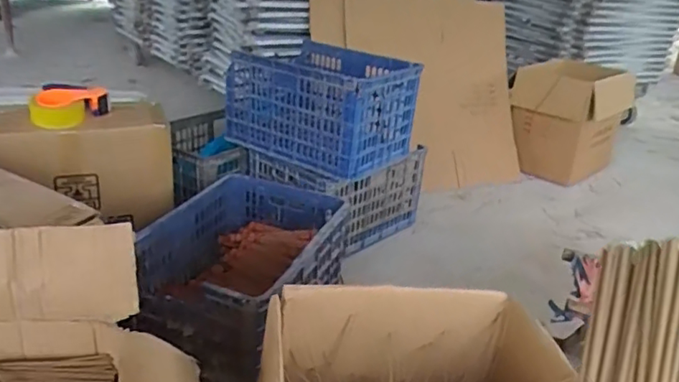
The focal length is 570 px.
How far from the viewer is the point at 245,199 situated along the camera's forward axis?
1.459 m

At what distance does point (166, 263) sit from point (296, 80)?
533 mm

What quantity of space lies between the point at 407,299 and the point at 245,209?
2.351ft

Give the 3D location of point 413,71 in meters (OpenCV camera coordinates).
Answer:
(0.196, -0.316, 1.513)

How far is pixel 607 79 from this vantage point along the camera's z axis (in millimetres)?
2066

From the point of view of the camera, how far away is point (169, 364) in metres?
0.721

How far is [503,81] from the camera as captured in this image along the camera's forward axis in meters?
2.222

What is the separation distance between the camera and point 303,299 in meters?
0.825

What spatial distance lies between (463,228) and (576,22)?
1274mm

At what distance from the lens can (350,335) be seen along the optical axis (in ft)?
2.832

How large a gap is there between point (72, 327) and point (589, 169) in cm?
199.8

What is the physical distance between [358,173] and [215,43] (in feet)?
4.319

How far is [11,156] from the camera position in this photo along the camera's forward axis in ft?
4.336

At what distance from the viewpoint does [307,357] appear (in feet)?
2.826

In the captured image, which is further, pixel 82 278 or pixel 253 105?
pixel 253 105

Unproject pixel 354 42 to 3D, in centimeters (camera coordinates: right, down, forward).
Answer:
(5.1, -51.1, 197.4)

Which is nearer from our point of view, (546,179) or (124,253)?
(124,253)

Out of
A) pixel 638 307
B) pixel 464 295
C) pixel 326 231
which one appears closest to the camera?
pixel 638 307

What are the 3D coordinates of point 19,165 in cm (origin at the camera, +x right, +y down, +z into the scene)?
(-75.7, -6.0, 135.2)

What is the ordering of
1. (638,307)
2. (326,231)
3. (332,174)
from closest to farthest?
(638,307)
(326,231)
(332,174)

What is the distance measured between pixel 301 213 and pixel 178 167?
0.408m

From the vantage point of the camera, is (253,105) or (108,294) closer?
(108,294)

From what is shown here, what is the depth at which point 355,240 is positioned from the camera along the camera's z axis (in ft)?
5.338
